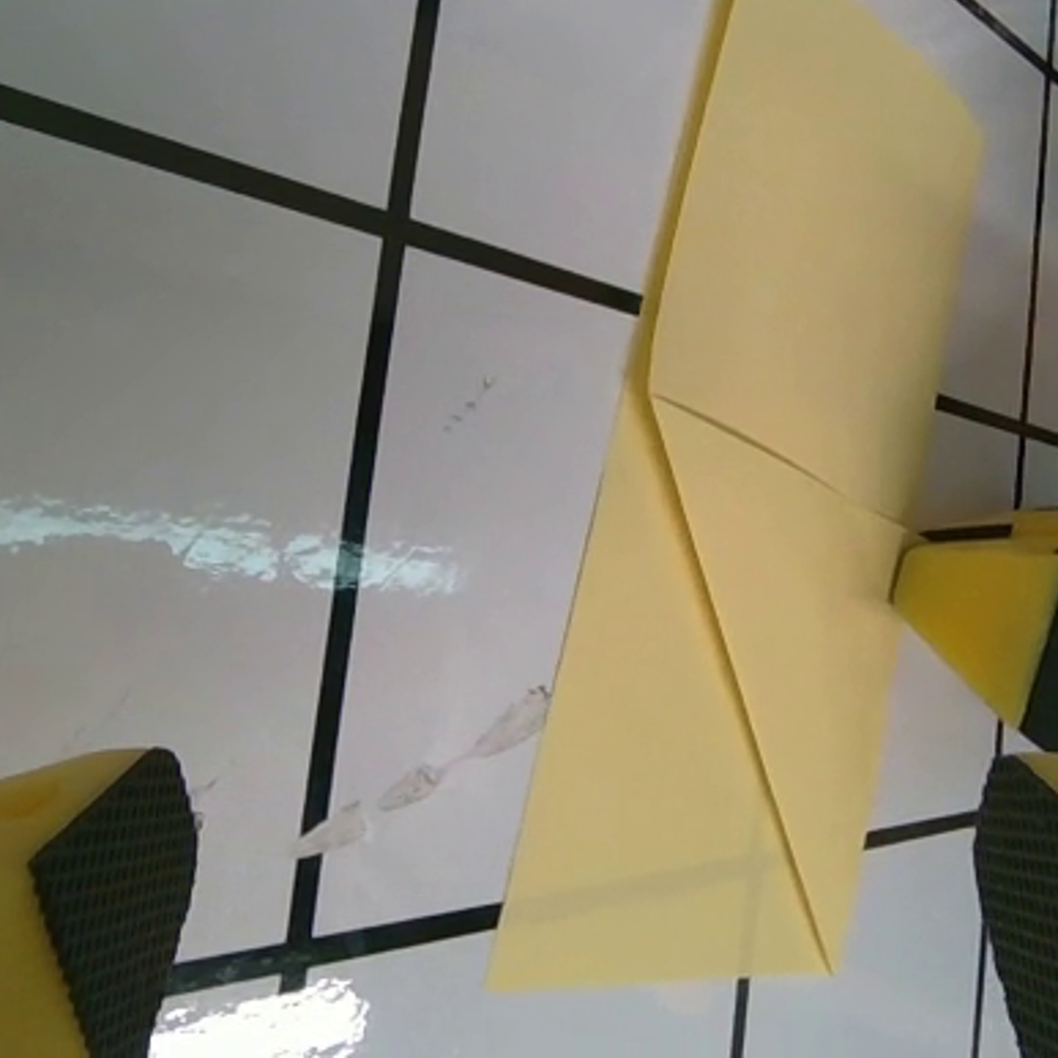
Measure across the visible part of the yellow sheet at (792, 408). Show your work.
Actual size ≈ 20.0 cm
Endpoints: (662, 977), (881, 26)
Apparent size = √((881 - 662)² + (977 - 26)²) = 976 px
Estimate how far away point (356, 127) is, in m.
0.15
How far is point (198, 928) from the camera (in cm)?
13.5
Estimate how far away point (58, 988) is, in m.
0.07
